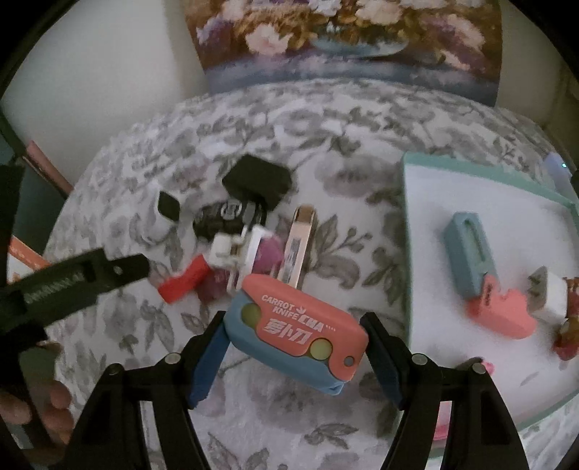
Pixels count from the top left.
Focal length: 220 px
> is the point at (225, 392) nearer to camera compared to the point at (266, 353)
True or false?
False
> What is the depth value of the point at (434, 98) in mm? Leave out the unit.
238
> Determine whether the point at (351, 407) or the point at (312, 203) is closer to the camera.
point at (351, 407)
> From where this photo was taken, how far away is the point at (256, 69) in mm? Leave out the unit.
308
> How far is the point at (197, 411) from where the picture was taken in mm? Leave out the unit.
134
